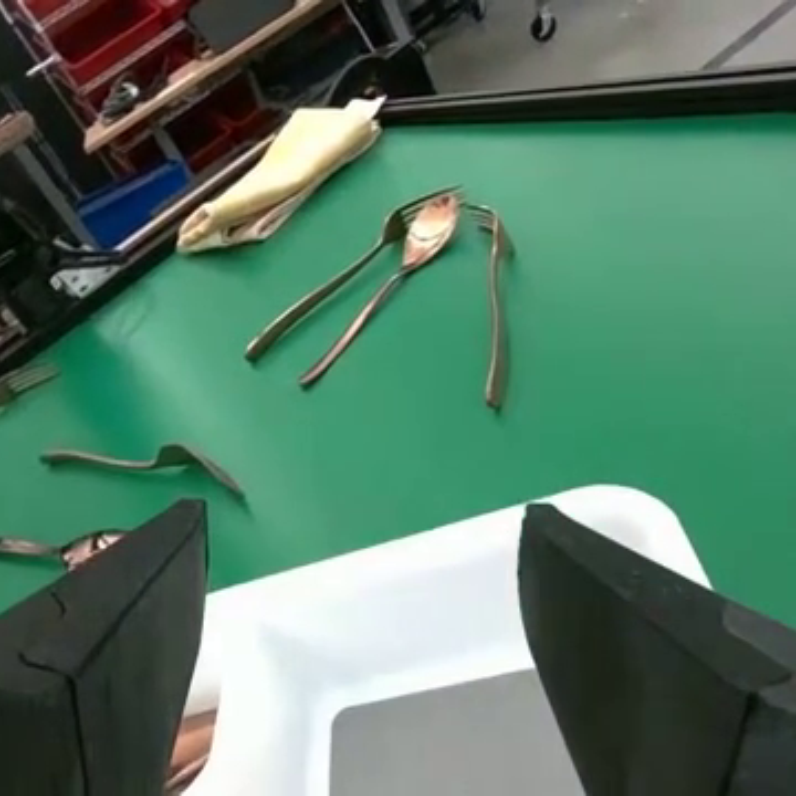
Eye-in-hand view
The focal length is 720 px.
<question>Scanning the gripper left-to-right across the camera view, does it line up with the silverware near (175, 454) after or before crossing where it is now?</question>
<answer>Before.</answer>
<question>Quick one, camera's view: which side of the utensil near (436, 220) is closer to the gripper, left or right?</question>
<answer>Left.</answer>
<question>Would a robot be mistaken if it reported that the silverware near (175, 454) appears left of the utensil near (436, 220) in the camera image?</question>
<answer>No.</answer>
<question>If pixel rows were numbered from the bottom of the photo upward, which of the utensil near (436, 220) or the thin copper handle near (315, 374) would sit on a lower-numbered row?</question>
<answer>The thin copper handle.</answer>
